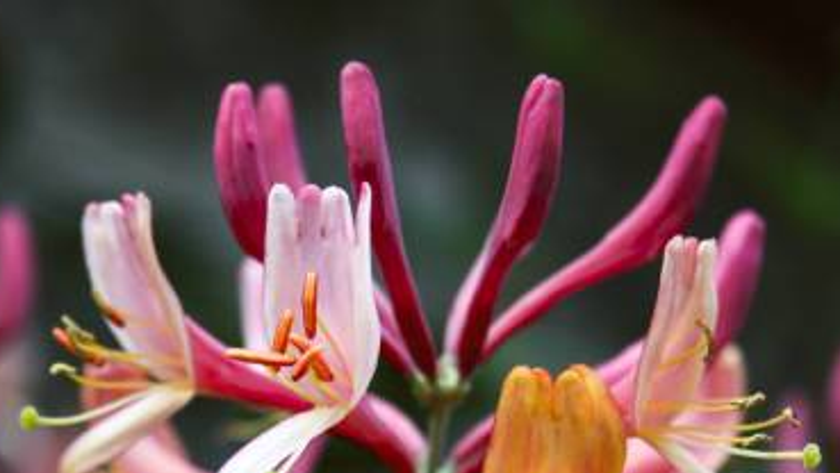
What's the depth to the pink flower bud @ (383, 205)?
18.7 cm
Is the point at (180, 258) in front of the point at (219, 380), as seen from the camera? Yes or no?
no
Estimate depth: the flower cluster @ (328, 371).
17.8 cm
What is the direct line distance between the pink flower bud @ (383, 205) and the flower cluster @ (328, 371)?
1.7 cm
